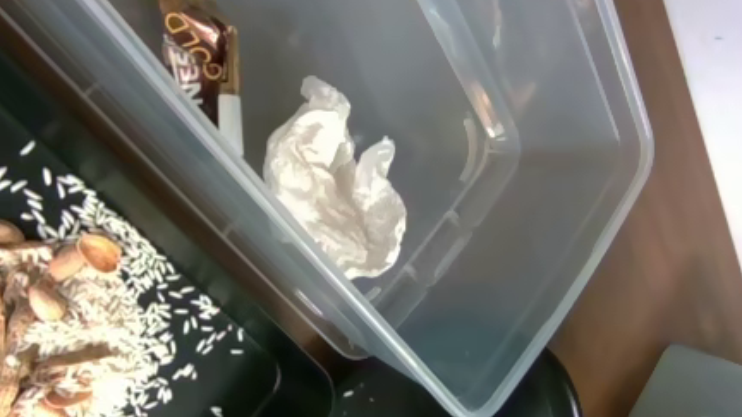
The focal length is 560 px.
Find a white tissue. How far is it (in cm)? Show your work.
Location: (332, 174)
Opposite edges: (288, 120), (401, 244)
Span in the image = √((401 - 288)² + (244 - 120)²) = 168 px
Real span ≈ 7.4 cm
Distance = focal length · real span / span in the image = 560 · 7.4 / 168 = 24.7 cm
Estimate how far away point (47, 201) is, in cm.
22.6
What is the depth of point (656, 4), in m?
0.46
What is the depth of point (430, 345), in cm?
30.6
